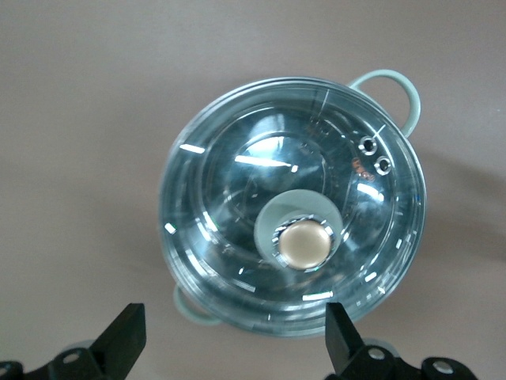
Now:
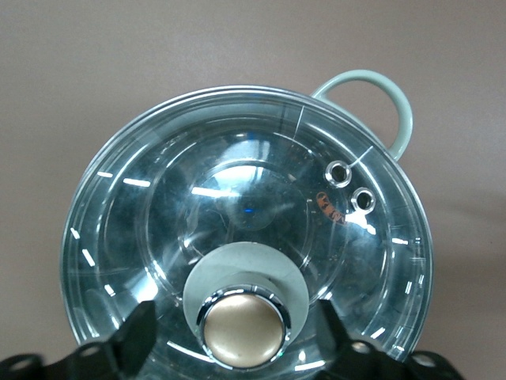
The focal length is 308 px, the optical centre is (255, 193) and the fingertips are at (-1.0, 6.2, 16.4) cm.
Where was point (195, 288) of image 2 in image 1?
[267, 220]
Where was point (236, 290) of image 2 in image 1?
[300, 219]
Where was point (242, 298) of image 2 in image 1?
[304, 224]
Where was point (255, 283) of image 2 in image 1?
[312, 213]
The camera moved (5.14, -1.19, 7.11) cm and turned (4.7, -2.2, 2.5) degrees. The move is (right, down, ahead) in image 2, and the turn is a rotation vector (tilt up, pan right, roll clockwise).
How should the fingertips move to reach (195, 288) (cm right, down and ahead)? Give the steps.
In image 1: (267, 220)
Lens distortion: small
Corrected for the turn = (267, 220) rotated by (-4.7, 2.2, -2.5) degrees = (281, 245)
Disparity in x = 281 − 195 = 86 px
Pixels from centre = 281 − 255 = 26 px
Depth = (focal length × move right − pixels from centre × move ahead) ÷ disparity = (308 × 5.14 − 26 × 7.11) ÷ 86 = (1583.12 − 184.86) ÷ 86 = 1398.26 ÷ 86 = 16.3 cm
Right of the camera = (x − centre x) × depth ÷ focal length = (195 − 255) × 16.3 ÷ 308 = -3.2 cm
Down from the camera = (y − centre y) × depth ÷ focal length = (288 − 193) × 16.3 ÷ 308 = 5.0 cm
From the fingertips = (right, down, depth) − fingertips = (-3.2, 5.0, 16.3) − (-1.0, 6.2, 16.4) = (-2.2, -1.2, -0.1) cm
Between the fingers? maybe
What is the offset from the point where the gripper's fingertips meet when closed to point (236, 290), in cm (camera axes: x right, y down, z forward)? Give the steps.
In image 1: (300, 219)
Lens distortion: small
Corrected for the turn = (300, 219) rotated by (-4.7, 2.2, -2.5) degrees = (314, 243)
Disparity in x = 314 − 236 = 78 px
Pixels from centre = 314 − 255 = 59 px
Depth = (focal length × move right − pixels from centre × move ahead) ÷ disparity = (308 × 5.14 − 59 × 7.11) ÷ 78 = (1583.12 − 419.49) ÷ 78 = 1163.63 ÷ 78 = 14.9 cm
Right of the camera = (x − centre x) × depth ÷ focal length = (236 − 255) × 14.9 ÷ 308 = -0.9 cm
Down from the camera = (y − centre y) × depth ÷ focal length = (290 − 193) × 14.9 ÷ 308 = 4.7 cm
From the fingertips = (right, down, depth) − fingertips = (-0.9, 4.7, 14.9) − (-1.0, 6.2, 16.4) = (0.1, -1.5, -1.5) cm
Between the fingers? maybe
